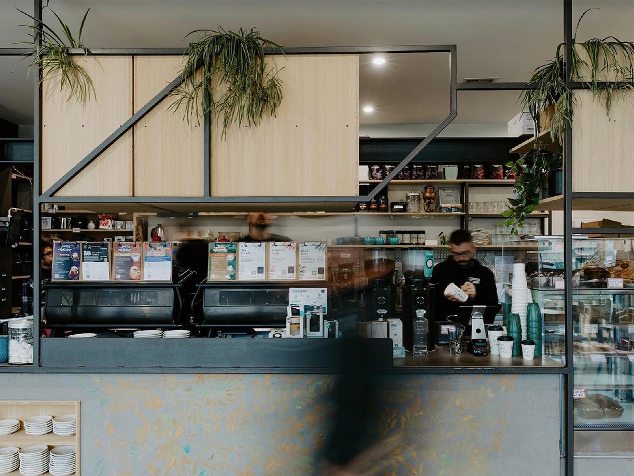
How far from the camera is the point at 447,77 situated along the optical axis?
14.4 feet

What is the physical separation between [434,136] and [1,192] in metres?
5.79

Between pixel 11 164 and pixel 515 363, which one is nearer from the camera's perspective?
pixel 515 363

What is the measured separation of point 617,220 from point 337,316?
16.2 ft

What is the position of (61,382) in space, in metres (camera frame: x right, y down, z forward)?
(-1.36, 0.77, 2.57)

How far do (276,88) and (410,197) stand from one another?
11.8ft

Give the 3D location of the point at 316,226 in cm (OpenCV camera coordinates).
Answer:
(-1, -15, 629)

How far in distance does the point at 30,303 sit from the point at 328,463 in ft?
11.3

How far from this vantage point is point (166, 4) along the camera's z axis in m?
3.02

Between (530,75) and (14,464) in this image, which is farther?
(530,75)

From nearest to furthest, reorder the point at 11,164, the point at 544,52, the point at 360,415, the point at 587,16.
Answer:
the point at 360,415 → the point at 587,16 → the point at 544,52 → the point at 11,164

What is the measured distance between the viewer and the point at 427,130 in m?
6.28

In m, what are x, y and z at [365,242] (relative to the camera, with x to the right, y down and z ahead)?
(0.60, 0.05, 5.91)

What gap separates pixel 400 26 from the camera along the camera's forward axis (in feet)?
11.0

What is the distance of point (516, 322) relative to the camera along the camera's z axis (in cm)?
281

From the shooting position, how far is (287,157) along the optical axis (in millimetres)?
2652

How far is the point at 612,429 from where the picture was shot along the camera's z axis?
2689 mm

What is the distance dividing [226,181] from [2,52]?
1395mm

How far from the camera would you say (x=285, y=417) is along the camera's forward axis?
2.55 m

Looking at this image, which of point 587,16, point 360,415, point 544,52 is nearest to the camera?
point 360,415

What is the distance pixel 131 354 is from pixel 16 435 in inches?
32.2

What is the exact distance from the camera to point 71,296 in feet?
9.66

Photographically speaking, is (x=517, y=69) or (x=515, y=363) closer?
(x=515, y=363)
